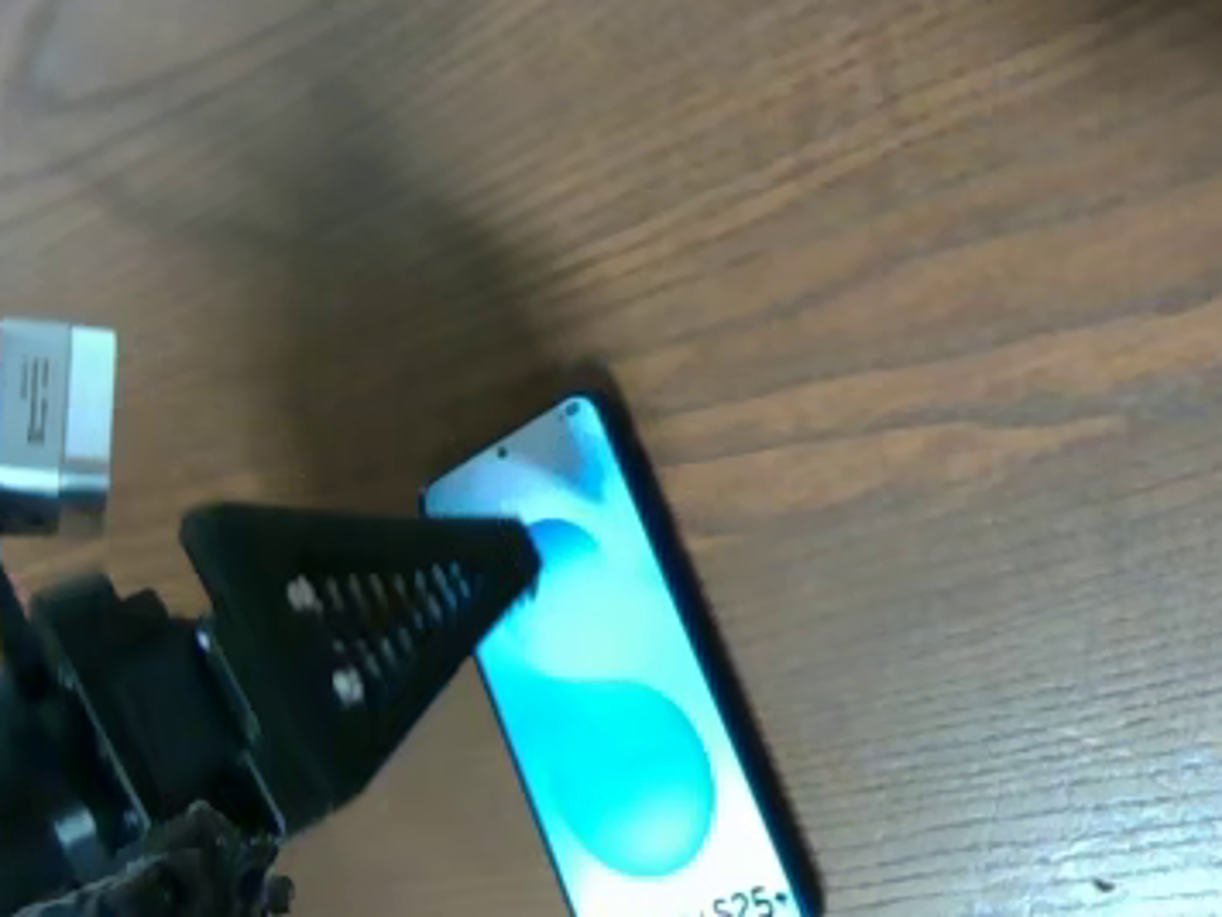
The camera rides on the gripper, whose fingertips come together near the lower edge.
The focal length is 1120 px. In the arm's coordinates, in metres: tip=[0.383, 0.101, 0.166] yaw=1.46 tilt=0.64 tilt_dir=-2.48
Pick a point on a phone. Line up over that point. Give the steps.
Phone: pixel (616, 698)
Spot straight below the gripper: (1123, 643)
Offset right in the image ≈ -0.132 m
Offset up in the image ≈ -0.024 m
Image right, in the arm's axes = (cos(yaw), sin(yaw)) = (cos(1.46), sin(1.46)) = (0.111, 0.994)
Image up, in the arm's axes = (-sin(yaw), cos(yaw)) = (-0.994, 0.111)
Move = offset right · image right + offset up · image up = -0.132 · (0.111, 0.994) + (-0.024) · (-0.994, 0.111) = (0.009, -0.134) m
Goal = tip + move = (0.383, 0.101) + (0.009, -0.134) = (0.392, -0.033) m
Distance to move = √(0.009² + (-0.134)²) = 0.134 m
Lined up before the move (within 0.02 m)? 0.134 ≥ 0.02, so no
